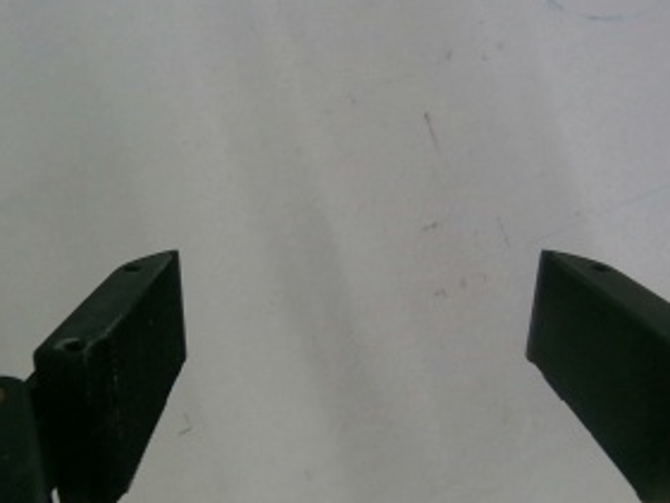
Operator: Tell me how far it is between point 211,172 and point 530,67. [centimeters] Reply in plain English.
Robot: Around 13.7 centimeters, point to point.
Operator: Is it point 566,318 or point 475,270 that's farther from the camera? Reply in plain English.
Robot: point 475,270
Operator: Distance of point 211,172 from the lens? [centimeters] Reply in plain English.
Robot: Maybe 20.5 centimeters.
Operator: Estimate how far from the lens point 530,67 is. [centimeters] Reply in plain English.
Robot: About 21.6 centimeters.
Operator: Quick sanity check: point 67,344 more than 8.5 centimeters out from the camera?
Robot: Nope
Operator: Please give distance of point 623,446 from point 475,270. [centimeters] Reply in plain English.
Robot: ~13.7 centimeters
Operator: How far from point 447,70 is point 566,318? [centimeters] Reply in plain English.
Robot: ~14.6 centimeters
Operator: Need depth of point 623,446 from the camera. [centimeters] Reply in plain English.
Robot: Estimated at 8.1 centimeters.
